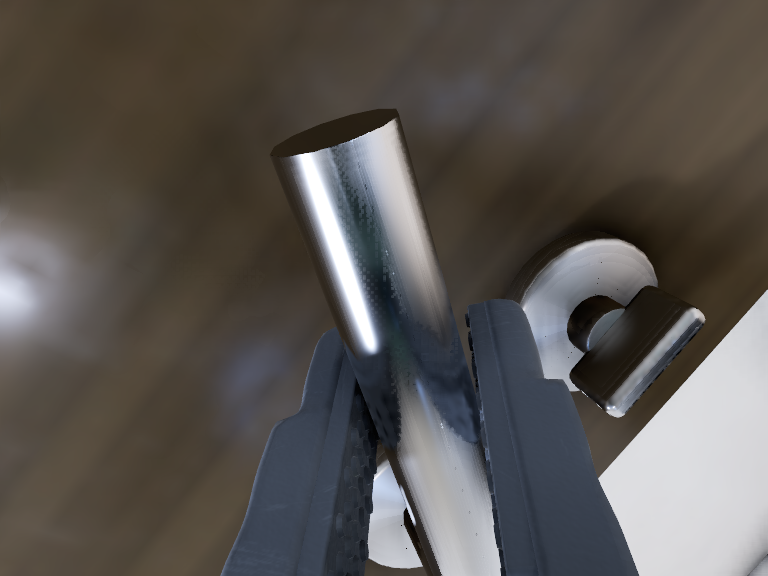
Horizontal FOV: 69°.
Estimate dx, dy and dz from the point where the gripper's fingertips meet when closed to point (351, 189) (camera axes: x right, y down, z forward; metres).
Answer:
(-0.014, -0.016, -0.062)

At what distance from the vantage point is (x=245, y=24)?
0.122 m

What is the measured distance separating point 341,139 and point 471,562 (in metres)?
0.082

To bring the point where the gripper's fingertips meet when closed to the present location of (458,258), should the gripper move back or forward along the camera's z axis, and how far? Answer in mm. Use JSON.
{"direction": "forward", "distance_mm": 26}

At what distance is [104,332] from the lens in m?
0.138

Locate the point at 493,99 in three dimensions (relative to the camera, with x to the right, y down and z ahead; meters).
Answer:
(0.028, -0.049, 0.146)

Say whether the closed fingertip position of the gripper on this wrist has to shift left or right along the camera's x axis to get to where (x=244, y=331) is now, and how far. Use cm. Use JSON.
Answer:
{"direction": "left", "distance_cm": 4.6}

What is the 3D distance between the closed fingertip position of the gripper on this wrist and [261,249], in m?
0.043

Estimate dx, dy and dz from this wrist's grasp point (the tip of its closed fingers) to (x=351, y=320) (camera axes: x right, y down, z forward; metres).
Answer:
(-0.014, 0.002, -0.051)

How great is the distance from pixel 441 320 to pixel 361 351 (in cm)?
1.3

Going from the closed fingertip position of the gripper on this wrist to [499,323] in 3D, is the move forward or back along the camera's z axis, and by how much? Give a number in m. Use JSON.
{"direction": "back", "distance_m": 0.033}

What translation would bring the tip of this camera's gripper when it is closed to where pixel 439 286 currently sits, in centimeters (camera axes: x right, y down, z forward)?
(-0.1, -0.3, -4.9)

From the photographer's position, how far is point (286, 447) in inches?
3.35

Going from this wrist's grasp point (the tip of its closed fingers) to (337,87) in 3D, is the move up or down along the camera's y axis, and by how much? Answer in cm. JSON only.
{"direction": "up", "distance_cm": 5.1}

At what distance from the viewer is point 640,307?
156 mm

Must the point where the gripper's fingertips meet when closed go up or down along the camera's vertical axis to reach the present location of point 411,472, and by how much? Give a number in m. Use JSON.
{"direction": "down", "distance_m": 0.029}

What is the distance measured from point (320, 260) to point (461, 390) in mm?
32

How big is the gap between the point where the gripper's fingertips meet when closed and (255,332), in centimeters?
4.7

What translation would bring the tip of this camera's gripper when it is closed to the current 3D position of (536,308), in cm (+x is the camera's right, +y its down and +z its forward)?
(3.5, 0.3, 2.9)

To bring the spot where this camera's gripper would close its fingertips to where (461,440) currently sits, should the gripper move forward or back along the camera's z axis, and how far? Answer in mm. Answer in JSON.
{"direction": "back", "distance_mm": 40}
